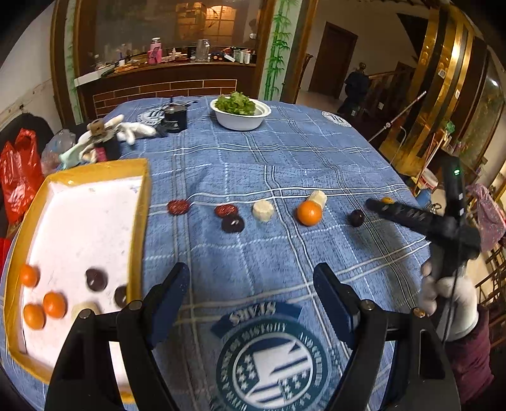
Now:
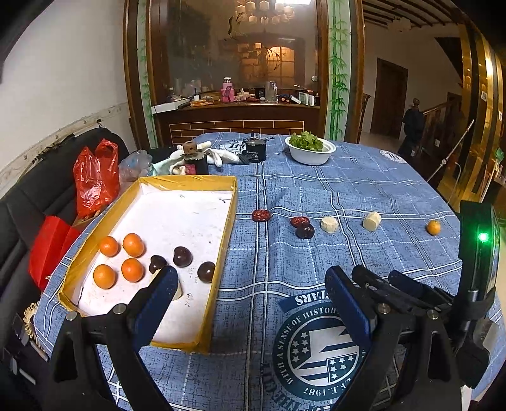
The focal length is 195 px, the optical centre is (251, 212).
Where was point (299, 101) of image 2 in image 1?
[233, 59]
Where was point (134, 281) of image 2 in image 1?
[60, 317]
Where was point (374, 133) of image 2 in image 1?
[312, 91]
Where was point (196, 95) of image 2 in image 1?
[121, 60]
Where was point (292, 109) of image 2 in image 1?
[224, 68]
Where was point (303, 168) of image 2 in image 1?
[231, 135]
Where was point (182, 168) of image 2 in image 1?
[93, 152]
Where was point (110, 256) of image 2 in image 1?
[33, 286]
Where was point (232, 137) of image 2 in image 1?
[153, 103]
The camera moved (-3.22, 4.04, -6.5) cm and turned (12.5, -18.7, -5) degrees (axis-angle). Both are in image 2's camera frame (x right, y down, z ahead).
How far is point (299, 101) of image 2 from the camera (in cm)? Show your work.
In image 1: (233, 59)
Lens distortion: too large to triangulate
Depth by eye ≈ 111.2 cm
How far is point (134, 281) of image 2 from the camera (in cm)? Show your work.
In image 1: (60, 317)
Lens distortion: too large to triangulate
Depth by eye ≈ 22.1 cm
